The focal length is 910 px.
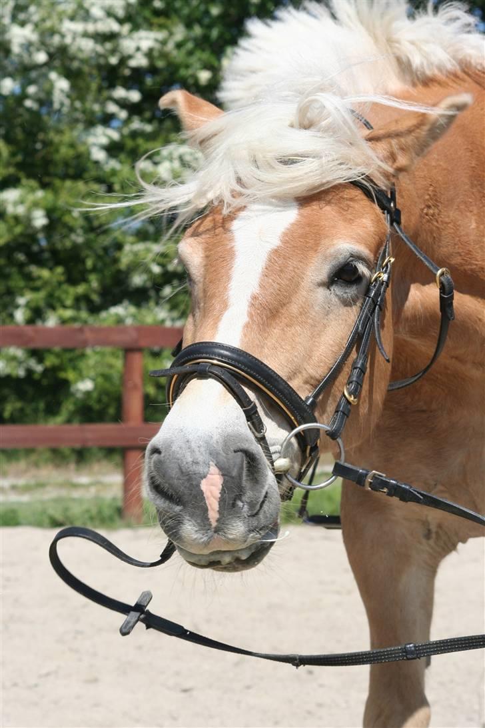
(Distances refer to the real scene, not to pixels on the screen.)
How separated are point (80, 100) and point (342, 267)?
296 inches

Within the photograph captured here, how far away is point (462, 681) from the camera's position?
13.2 feet

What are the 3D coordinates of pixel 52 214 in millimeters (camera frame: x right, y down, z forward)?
(-1842, -1454, 8797)

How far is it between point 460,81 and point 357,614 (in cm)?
297

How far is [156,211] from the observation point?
227cm

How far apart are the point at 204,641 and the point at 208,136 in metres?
1.31

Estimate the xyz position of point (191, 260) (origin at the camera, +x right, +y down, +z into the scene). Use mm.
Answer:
(-117, -239, 2086)

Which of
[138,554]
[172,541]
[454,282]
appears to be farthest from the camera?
[138,554]

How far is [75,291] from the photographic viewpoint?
9.10 m

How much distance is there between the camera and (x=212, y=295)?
196 cm

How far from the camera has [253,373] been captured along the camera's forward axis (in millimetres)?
1842

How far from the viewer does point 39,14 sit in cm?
829

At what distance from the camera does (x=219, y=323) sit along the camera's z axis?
1909mm

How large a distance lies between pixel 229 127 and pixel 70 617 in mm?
3036

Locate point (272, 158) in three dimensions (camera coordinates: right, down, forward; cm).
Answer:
(7, -47, 206)

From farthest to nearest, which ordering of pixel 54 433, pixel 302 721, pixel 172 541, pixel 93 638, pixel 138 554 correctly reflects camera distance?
pixel 54 433 → pixel 138 554 → pixel 93 638 → pixel 302 721 → pixel 172 541

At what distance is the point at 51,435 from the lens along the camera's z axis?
21.0ft

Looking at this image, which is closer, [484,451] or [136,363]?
[484,451]

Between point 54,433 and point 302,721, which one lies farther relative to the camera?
point 54,433

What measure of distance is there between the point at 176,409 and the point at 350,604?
3297 millimetres

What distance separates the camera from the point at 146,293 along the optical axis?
9.23 meters

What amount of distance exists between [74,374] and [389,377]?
276 inches

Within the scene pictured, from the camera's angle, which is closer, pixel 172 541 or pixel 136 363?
pixel 172 541
